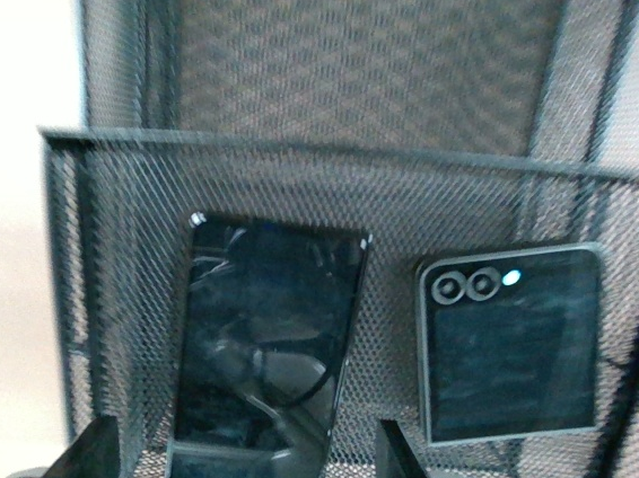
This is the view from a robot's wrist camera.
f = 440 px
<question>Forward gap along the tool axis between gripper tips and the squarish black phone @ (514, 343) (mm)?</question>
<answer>14 mm</answer>
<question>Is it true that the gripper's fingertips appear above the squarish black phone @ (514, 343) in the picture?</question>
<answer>No</answer>
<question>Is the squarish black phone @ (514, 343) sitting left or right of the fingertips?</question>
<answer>Right</answer>
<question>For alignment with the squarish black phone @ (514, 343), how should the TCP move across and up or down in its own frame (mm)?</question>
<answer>Right 105 mm / up 29 mm</answer>
